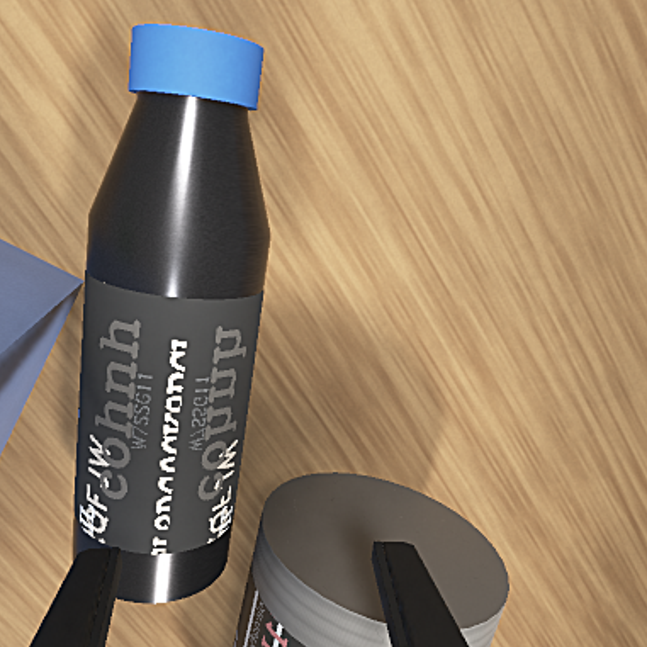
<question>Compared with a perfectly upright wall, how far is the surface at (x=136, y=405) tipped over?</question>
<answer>77°</answer>
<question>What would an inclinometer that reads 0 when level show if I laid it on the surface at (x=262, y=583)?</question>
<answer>73°</answer>
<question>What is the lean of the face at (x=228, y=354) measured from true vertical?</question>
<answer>48°</answer>
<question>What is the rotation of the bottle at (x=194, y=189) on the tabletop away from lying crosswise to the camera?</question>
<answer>81°</answer>
